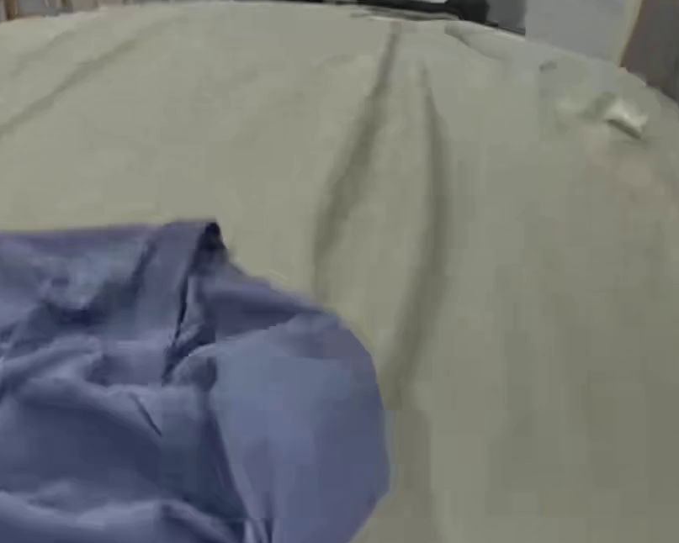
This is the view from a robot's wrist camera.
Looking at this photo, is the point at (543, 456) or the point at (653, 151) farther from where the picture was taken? Looks like the point at (653, 151).
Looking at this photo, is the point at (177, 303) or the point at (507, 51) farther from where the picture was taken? Looks like the point at (507, 51).
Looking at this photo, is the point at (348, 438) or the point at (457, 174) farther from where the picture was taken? Looks like the point at (457, 174).
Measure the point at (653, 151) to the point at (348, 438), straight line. Somewhere around 22.6 inches.
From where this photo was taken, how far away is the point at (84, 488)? It's about 4.3 inches away.
